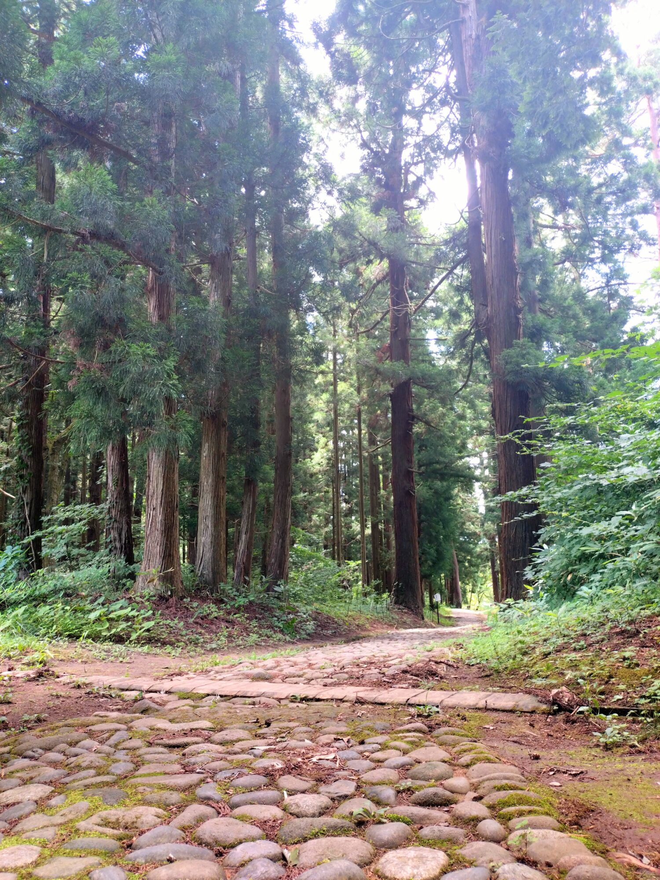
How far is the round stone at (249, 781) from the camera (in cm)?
227.5
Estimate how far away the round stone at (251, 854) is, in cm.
169.7
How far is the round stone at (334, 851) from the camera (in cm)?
168.1
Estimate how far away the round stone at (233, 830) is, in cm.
183.3
